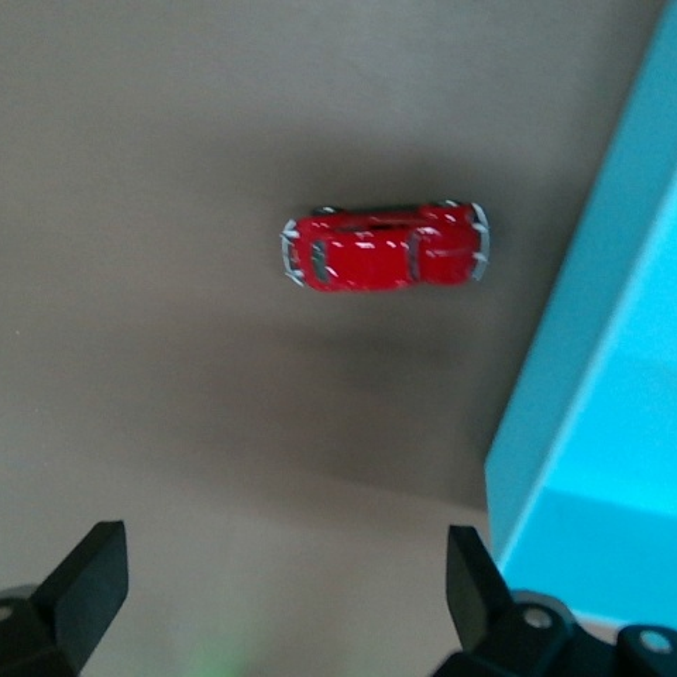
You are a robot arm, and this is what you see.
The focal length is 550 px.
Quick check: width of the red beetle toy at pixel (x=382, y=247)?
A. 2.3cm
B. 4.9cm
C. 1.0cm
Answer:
B
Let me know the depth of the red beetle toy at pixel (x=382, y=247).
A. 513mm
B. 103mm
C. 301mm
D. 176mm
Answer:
C
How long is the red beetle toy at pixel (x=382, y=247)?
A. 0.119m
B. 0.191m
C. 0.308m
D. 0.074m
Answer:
A
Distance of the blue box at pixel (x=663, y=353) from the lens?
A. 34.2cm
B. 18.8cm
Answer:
A
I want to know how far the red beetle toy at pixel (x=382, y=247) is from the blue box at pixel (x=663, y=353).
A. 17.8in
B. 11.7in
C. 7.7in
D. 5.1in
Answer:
C
